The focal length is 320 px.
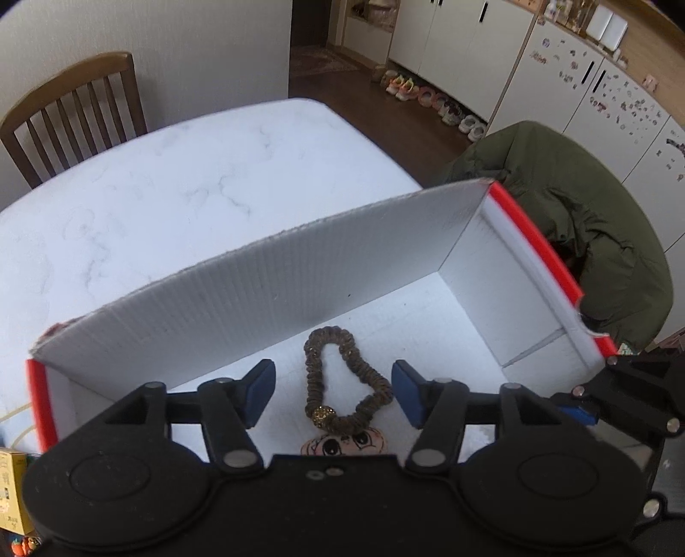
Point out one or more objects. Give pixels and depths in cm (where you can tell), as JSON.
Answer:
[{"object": "marble table", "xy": [171, 180], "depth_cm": 28.9}, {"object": "yellow packet", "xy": [10, 484]}, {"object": "white corrugated box", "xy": [278, 291], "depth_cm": 16.8}, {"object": "bunny-face plush", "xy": [342, 443], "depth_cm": 17.1}, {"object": "brown scrunchie", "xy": [314, 377], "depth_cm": 20.3}, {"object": "olive jacket", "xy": [577, 223], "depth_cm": 45.0}]

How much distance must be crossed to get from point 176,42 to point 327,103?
1.238 meters

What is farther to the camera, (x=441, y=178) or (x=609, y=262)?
(x=441, y=178)

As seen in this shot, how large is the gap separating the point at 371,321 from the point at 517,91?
1.766m

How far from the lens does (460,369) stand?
22.7 cm

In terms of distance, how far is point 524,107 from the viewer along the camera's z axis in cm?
127.2

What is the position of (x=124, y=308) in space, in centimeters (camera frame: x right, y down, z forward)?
(-8.9, 0.6, 11.3)

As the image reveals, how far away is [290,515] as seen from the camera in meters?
0.046

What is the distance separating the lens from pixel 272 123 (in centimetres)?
35.0

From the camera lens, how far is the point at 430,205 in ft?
0.555

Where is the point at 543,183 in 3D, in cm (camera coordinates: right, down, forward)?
(37.8, -20.1, 47.0)

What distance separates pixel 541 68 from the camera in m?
1.047

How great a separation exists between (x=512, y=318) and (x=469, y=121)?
197.2cm

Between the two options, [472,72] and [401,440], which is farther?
[472,72]

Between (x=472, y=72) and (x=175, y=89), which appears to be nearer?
(x=175, y=89)

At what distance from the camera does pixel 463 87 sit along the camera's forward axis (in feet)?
5.043

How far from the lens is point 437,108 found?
1800mm

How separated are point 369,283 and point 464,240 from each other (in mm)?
80
